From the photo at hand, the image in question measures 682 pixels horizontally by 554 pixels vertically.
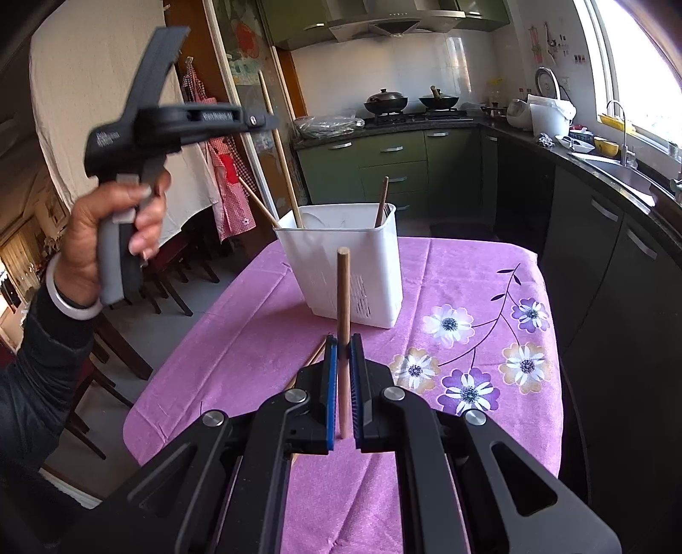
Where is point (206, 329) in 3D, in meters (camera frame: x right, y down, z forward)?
(-0.247, 0.090, 0.442)

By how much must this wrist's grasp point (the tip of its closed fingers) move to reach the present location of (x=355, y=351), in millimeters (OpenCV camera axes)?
(6, -7, -20)

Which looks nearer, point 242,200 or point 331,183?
point 242,200

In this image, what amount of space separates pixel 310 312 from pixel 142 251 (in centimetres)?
28.8

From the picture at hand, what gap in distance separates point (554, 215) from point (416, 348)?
94.5 cm

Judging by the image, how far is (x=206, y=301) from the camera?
1827mm

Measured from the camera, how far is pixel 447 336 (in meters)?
0.319

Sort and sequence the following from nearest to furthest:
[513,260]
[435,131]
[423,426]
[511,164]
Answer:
[423,426], [513,260], [511,164], [435,131]

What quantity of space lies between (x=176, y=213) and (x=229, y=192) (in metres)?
0.299

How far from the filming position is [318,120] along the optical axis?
5.152ft

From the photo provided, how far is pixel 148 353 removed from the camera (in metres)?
1.504

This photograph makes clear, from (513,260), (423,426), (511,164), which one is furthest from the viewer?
(511,164)

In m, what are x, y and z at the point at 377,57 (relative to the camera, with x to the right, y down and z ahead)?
(0.306, -1.795, 1.522)

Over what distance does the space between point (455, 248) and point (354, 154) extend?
56.18 inches

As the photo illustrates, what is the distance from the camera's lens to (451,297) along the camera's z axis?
0.368m

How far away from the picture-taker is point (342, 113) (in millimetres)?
1866

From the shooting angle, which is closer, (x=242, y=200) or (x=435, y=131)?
(x=242, y=200)

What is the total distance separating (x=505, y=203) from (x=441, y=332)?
1.372m

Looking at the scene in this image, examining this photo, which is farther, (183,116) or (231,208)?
(231,208)

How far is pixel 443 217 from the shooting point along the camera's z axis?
1.845 meters

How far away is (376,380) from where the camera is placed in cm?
9.1

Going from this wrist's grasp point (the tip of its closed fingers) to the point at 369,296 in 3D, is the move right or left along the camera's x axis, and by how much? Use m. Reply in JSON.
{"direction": "right", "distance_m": 0.036}

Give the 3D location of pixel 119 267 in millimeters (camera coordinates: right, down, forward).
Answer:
(-165, -10, 147)

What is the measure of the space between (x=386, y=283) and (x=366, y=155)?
158.3cm

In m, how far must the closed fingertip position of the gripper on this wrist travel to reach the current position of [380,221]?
0.158

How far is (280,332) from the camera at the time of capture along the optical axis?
0.397m

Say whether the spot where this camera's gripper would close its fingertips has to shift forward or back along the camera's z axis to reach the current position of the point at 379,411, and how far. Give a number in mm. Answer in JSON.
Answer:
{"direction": "back", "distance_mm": 51}
